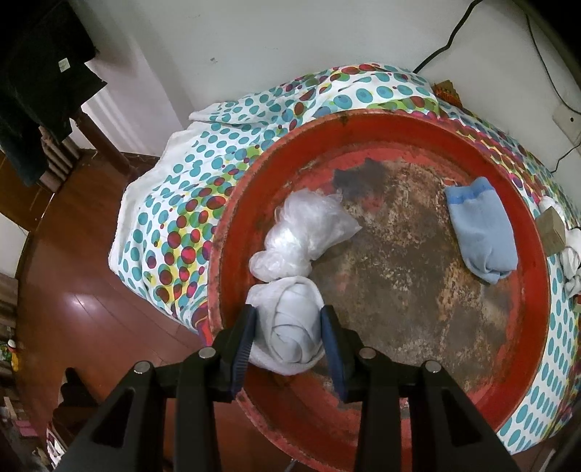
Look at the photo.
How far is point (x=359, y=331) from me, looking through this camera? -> It's 5.8 in away.
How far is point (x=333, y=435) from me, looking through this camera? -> It's 4.7 in away.
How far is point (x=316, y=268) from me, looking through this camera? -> It's 6.6 in away.
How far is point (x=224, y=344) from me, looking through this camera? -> It's 3.3 in away.
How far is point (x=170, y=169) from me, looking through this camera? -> It's 16.2 in away.
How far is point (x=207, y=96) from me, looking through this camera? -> It's 19.5 in away.
